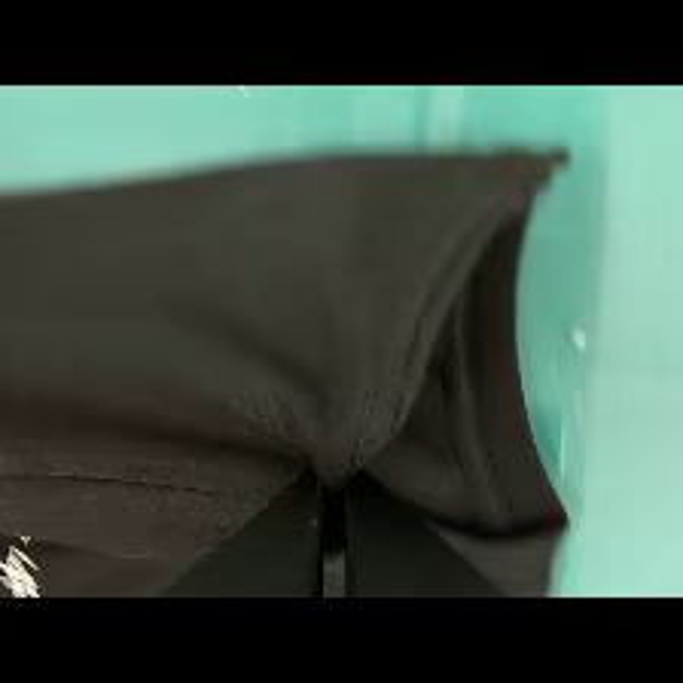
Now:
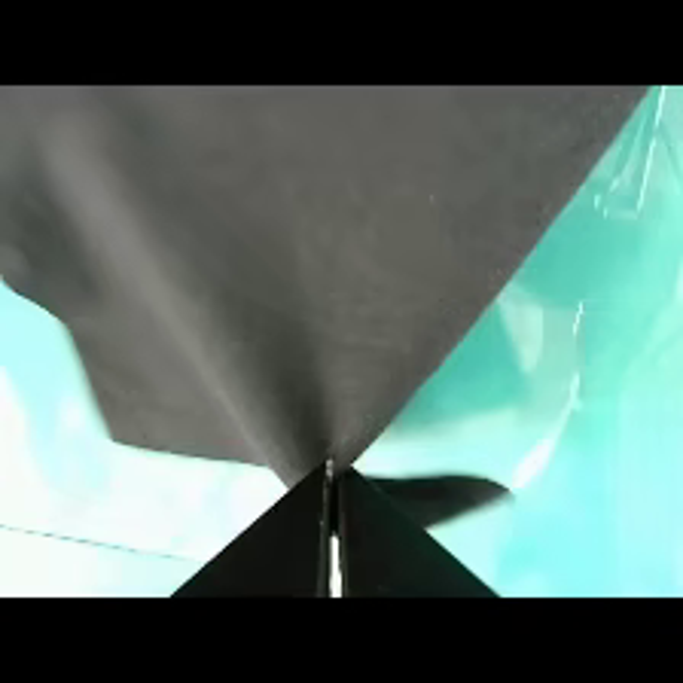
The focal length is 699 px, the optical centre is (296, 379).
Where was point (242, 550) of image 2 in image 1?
on the gripper
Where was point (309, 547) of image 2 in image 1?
on the gripper
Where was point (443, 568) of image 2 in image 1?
on the gripper
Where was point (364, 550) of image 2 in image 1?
on the gripper
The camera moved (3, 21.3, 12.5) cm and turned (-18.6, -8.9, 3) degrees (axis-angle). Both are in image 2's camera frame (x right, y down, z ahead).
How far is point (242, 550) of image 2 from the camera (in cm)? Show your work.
In image 1: it moves with the camera, so can't triangulate
Depth ~ 11.8 cm
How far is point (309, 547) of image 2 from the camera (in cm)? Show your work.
In image 1: it moves with the camera, so can't triangulate
Depth ~ 12.0 cm
